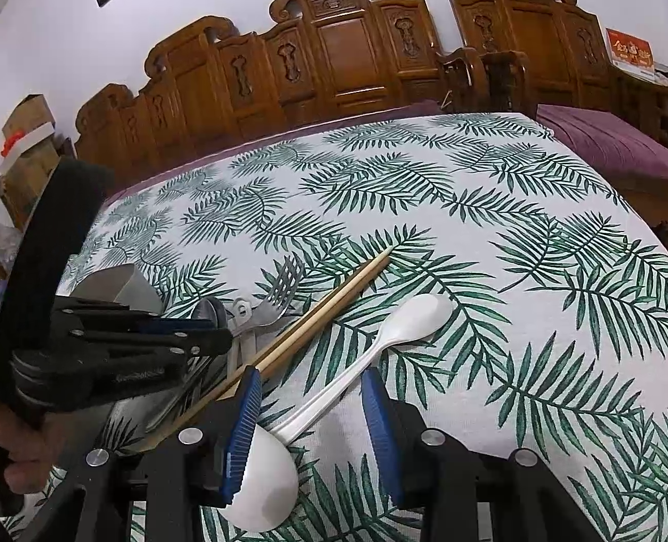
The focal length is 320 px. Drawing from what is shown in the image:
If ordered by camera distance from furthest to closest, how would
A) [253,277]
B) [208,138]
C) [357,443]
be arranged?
[208,138], [253,277], [357,443]

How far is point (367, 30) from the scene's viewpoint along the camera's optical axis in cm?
99.1

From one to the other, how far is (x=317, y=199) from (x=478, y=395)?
0.976 ft

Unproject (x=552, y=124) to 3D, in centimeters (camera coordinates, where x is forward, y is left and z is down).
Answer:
(65.1, -60.0, -41.2)

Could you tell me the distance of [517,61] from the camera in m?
0.533

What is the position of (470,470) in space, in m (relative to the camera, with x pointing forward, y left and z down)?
(0.064, -0.036, 0.049)

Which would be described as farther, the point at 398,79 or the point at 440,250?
the point at 398,79

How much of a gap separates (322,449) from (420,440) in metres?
0.099

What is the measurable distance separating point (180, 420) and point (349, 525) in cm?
13.3

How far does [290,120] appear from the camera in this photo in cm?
122.1

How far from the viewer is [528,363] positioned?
16.2cm

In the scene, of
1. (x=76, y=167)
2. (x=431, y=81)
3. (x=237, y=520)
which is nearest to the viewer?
(x=76, y=167)

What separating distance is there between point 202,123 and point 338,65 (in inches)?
26.55

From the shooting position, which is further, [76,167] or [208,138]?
[208,138]

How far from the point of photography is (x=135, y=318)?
0.182 metres

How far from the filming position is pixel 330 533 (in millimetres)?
117

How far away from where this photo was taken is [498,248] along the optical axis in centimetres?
24.4

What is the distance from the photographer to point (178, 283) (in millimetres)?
325

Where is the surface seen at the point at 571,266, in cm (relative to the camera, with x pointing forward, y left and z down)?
(20.7, -19.4, -0.8)

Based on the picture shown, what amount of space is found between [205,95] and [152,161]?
1.561 feet

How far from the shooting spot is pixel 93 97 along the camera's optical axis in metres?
1.269

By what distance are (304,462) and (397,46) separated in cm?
132.8
